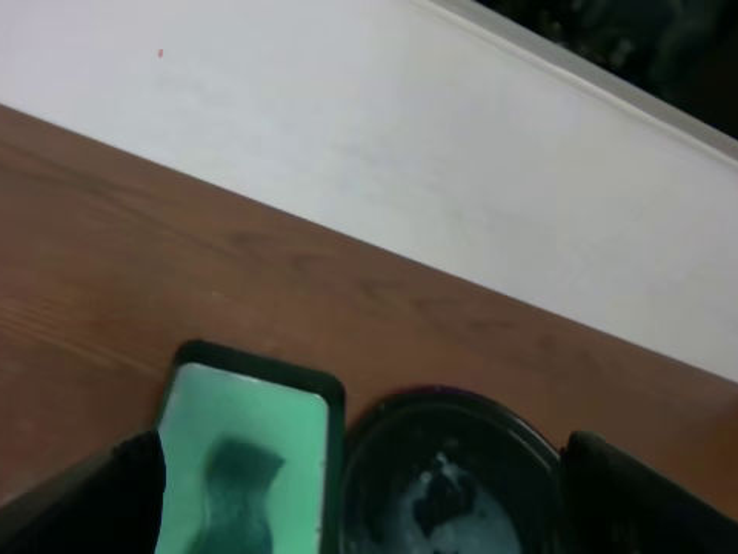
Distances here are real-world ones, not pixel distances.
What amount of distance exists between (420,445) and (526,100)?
1.512ft

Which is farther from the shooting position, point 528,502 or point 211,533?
point 528,502

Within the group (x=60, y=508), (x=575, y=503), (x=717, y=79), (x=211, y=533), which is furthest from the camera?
(x=717, y=79)

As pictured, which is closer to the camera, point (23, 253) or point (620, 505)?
point (620, 505)

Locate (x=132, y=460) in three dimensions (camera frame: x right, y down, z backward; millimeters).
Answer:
(-39, 31, -82)

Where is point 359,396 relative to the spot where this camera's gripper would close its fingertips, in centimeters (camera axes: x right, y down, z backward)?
(-1.0, 11.2, -51.6)

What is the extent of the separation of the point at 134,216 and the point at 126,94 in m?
0.172

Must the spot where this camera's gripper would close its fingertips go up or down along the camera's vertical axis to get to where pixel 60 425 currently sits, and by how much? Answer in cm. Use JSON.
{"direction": "down", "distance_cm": 10.2}

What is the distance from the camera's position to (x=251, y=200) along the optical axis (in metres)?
0.777

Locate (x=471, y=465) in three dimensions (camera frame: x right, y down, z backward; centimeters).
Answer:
(12.3, 22.8, -60.3)

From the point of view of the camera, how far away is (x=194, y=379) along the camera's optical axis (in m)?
0.527

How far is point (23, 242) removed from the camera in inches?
22.02

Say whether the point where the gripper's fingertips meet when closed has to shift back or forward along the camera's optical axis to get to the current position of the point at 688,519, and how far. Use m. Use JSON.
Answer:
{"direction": "back", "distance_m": 0.033}

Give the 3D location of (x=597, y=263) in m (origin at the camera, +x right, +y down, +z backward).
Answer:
(0.380, -0.022, -0.835)

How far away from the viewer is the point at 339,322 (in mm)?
680

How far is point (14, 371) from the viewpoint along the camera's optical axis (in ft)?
1.517

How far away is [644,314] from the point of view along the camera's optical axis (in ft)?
2.972

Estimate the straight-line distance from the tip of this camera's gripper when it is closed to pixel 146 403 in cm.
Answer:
46.6

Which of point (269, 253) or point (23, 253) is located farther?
point (269, 253)

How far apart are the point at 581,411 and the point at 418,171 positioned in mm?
442

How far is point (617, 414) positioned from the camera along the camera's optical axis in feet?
2.614

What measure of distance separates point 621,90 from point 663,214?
0.213 meters

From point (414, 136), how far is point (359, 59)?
0.421 ft

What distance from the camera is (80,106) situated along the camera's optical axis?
0.692 meters

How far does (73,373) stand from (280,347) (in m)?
0.223

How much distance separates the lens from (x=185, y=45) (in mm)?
632

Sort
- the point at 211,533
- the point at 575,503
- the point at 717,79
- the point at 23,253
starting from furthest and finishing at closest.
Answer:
the point at 717,79, the point at 23,253, the point at 211,533, the point at 575,503
